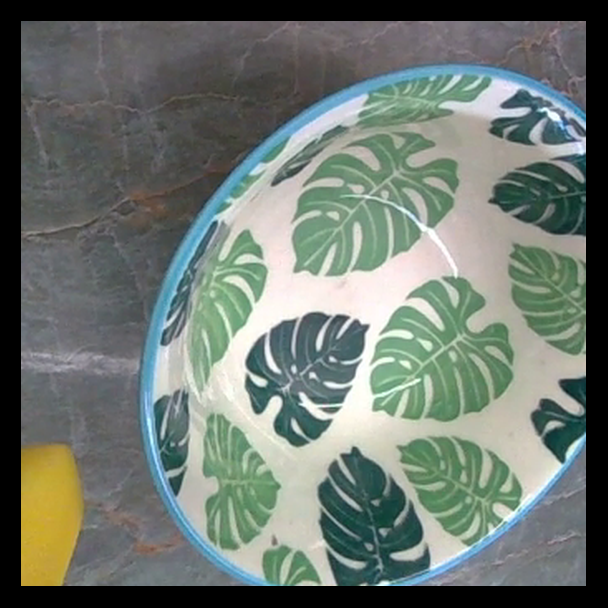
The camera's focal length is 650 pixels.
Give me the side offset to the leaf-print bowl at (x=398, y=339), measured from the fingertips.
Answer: 1.4 cm right.
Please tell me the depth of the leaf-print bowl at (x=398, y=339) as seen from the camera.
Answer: Around 19.0 cm.
